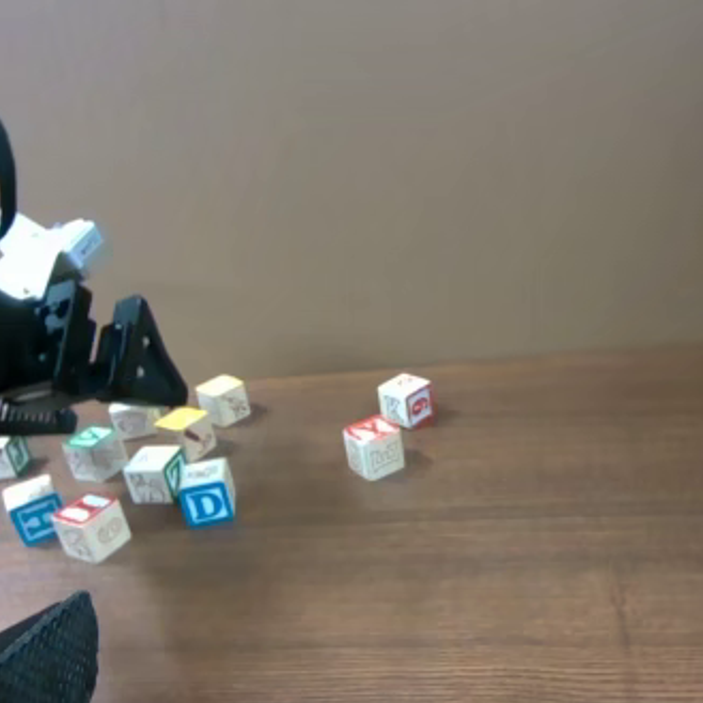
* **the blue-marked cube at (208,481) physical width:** 1.4 inches
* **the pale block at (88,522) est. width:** 1.6 inches
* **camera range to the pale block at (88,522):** 16.3 inches
